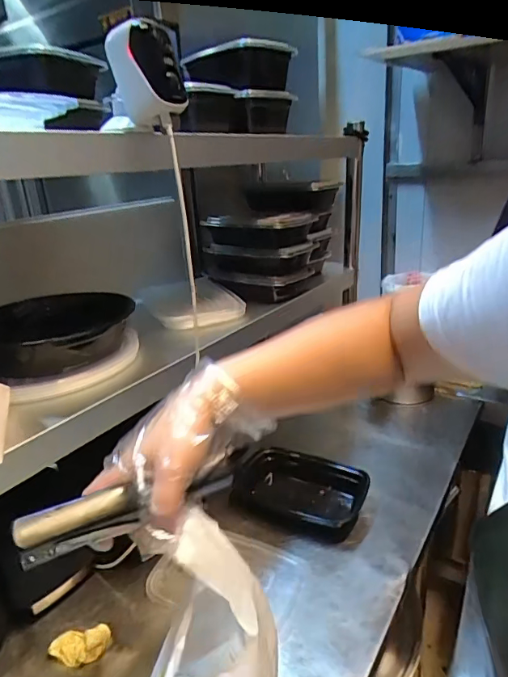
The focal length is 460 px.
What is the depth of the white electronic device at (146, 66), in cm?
49.3
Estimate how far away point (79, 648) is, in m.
0.541
